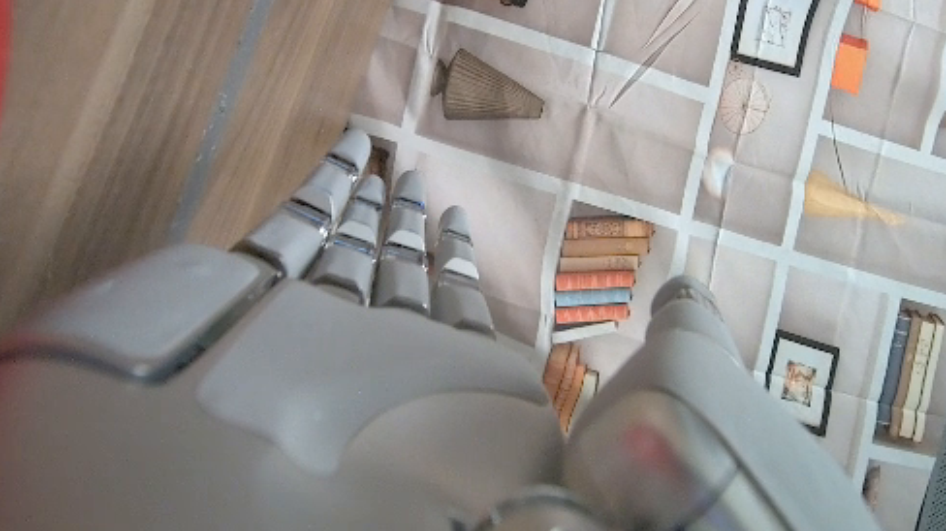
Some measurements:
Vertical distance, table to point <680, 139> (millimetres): 381
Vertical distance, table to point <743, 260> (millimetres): 510
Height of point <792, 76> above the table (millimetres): 491
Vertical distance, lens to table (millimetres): 123
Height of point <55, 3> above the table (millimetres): 0
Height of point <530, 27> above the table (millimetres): 163
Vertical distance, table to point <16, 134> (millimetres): 0
